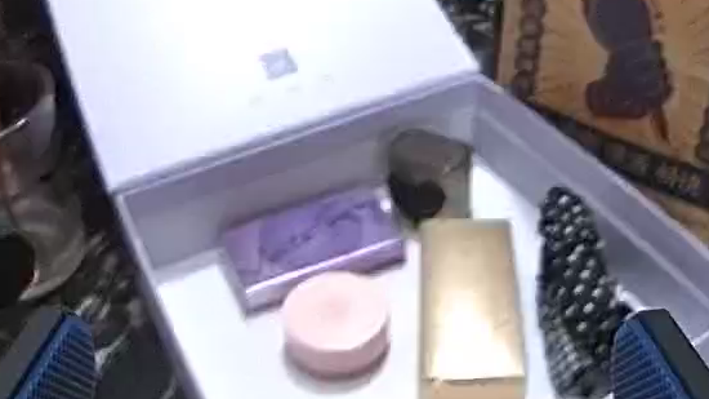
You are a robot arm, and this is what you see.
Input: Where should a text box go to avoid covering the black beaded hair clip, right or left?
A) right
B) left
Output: B) left
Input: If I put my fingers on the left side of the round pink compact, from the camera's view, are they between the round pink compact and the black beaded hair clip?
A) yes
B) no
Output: B) no
